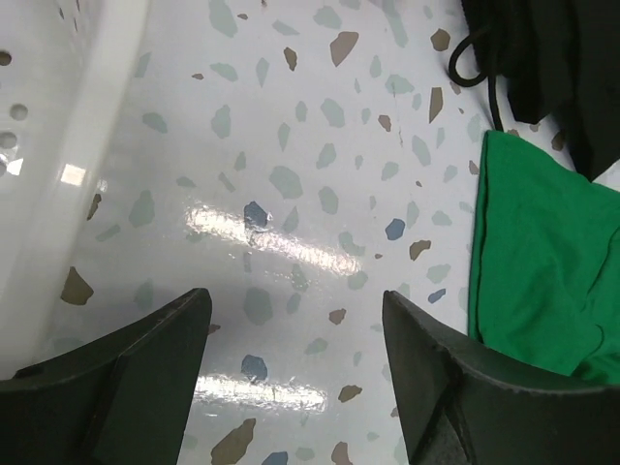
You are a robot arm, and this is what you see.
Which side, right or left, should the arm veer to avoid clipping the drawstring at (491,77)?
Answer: Left
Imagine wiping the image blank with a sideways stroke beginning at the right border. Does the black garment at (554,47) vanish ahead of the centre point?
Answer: Yes
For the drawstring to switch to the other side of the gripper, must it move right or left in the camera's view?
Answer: Left
